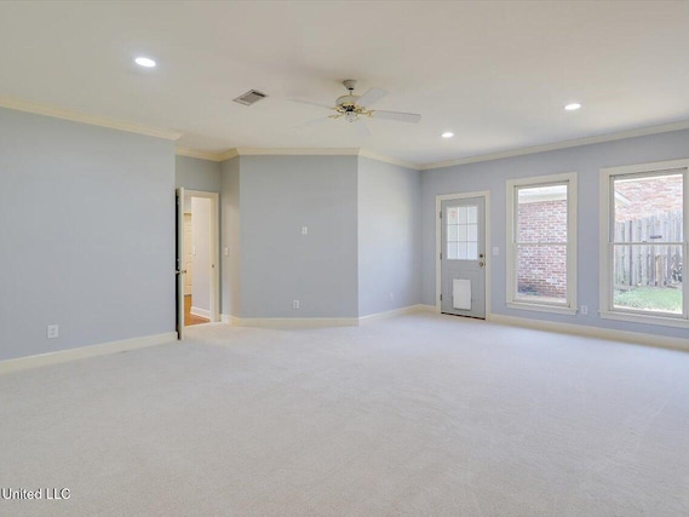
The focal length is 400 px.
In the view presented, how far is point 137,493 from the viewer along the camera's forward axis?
6.67ft

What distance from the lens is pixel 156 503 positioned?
76.8 inches

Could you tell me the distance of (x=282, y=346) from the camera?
490cm

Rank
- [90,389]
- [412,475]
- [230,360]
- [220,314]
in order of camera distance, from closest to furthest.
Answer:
[412,475], [90,389], [230,360], [220,314]

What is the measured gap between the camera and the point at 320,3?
7.96ft

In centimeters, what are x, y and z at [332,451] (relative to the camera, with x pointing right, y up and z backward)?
(-7, -116, -242)

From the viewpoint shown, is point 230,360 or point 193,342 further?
point 193,342

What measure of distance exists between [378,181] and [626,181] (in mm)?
3469

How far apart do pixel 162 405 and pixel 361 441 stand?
5.36 ft

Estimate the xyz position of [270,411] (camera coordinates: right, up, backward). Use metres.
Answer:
(-0.55, -1.13, -2.99)

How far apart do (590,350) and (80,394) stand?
206 inches

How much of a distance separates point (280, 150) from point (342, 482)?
4.93 meters

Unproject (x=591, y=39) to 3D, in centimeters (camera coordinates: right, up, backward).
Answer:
(175, 155, -279)

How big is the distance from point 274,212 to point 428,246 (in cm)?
297

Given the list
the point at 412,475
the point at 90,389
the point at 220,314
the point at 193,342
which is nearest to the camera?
the point at 412,475

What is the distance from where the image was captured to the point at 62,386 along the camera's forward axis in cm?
358

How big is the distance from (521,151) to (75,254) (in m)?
6.11

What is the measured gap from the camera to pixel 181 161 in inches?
241

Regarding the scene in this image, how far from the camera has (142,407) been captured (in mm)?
3099

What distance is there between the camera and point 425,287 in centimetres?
747

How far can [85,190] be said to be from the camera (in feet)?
14.9

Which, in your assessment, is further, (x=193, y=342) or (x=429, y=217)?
(x=429, y=217)

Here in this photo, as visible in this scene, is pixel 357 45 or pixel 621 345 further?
pixel 621 345
